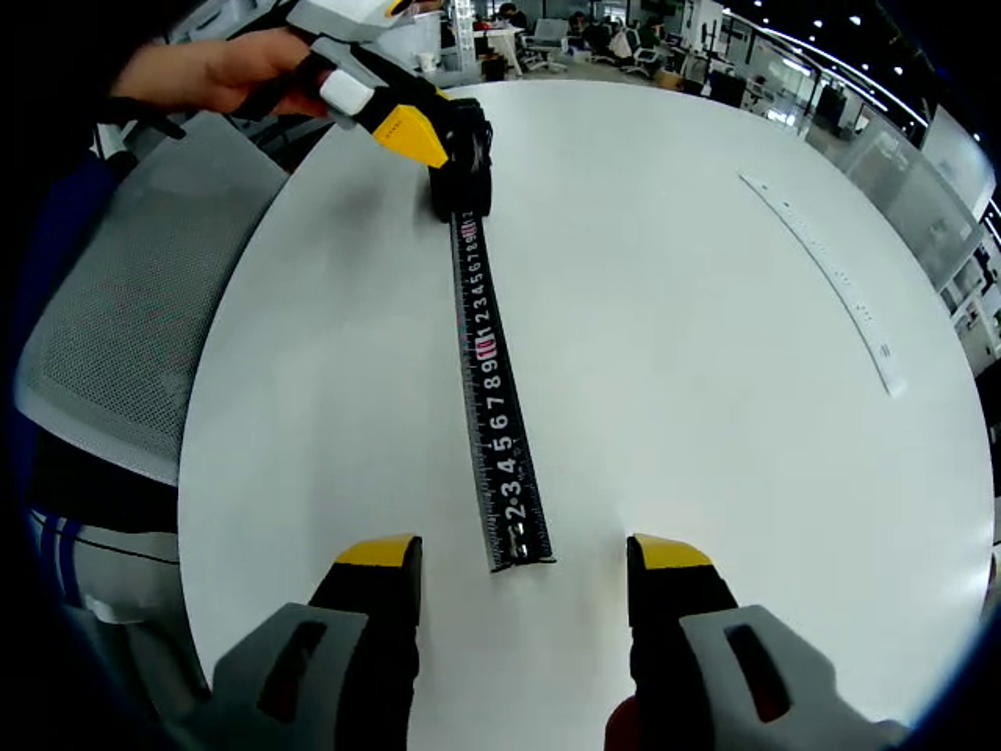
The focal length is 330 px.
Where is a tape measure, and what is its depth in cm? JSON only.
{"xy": [516, 532], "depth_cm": 12.1}
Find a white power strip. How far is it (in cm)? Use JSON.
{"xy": [767, 196], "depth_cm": 25.6}
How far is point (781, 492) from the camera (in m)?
0.13
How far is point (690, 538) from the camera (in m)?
0.13
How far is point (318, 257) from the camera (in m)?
0.23
